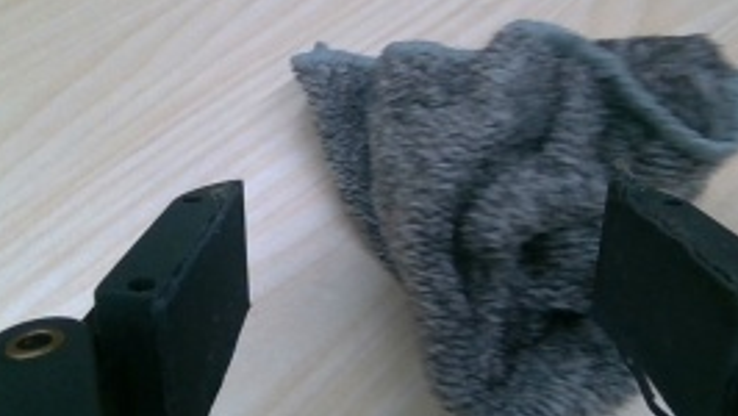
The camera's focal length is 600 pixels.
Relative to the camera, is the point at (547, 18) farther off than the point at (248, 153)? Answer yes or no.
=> Yes.
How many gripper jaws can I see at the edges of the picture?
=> There are two gripper jaws in view.
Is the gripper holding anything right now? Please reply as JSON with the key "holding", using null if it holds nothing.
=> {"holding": null}
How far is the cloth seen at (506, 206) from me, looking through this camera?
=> 16.2 cm.
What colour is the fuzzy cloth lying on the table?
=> Grey with a blue-grey edge
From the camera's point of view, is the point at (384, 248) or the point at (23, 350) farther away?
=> The point at (384, 248).
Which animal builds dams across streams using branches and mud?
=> Beavers build dams across streams using branches and mud.
